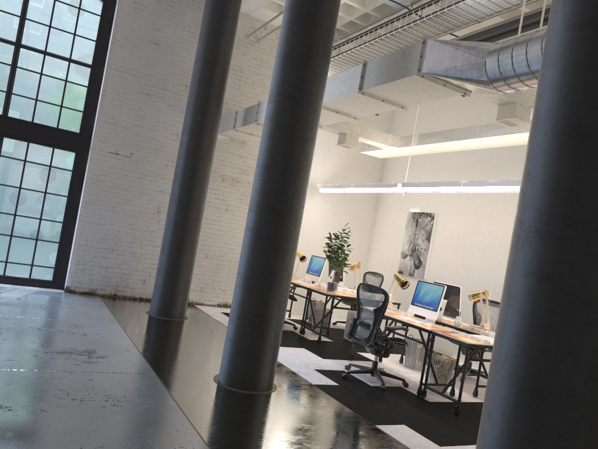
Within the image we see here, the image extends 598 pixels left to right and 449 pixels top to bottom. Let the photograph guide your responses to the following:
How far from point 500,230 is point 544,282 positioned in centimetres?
619

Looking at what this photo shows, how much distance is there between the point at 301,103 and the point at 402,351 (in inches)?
156

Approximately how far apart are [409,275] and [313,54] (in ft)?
18.4

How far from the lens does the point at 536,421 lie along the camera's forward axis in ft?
6.70

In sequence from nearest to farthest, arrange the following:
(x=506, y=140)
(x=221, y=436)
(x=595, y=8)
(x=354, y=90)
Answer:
(x=595, y=8), (x=221, y=436), (x=354, y=90), (x=506, y=140)

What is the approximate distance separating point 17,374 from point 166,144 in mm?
5248

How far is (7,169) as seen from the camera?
789 centimetres

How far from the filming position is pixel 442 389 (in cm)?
593

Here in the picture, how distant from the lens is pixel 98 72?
8330mm

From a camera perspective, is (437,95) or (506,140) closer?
(437,95)

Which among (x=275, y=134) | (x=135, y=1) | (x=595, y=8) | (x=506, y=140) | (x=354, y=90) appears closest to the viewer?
(x=595, y=8)

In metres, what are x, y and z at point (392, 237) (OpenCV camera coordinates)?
(1.83, 0.10, 10.16)

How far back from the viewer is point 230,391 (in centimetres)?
461

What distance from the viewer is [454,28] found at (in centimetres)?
696

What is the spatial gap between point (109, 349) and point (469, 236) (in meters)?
5.77

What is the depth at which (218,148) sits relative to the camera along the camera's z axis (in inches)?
358

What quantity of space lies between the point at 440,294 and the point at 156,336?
11.2 feet

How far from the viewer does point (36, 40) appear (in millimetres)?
7947

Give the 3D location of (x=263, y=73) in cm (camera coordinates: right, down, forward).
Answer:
(-64, -288, 938)

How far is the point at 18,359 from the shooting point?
4463 mm

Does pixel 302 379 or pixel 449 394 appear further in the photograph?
pixel 449 394

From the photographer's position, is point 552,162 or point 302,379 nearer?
point 552,162

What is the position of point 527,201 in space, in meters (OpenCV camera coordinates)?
(0.98, -0.13, 2.23)
